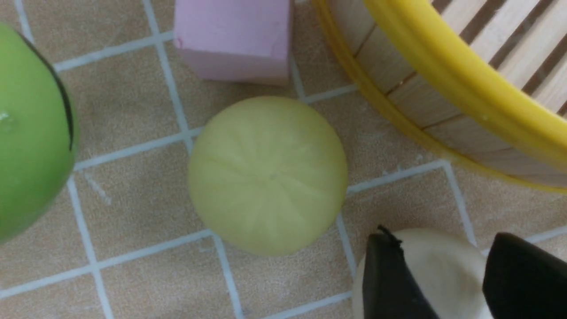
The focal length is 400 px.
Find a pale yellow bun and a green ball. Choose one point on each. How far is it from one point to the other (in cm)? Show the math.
Pale yellow bun: at (268, 175), depth ≈ 12.5 cm
Green ball: at (31, 132), depth ≈ 11.0 cm
Gap in the image plane ≈ 6.5 cm
Depth gap = 12.5 - 11.0 = 1.5 cm
Distance = √(gap in the image plane² + depth gap²) = √(6.5² + 1.5²) = 6.7 cm
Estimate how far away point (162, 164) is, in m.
0.159
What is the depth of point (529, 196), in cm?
16.4
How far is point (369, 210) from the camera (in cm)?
16.1
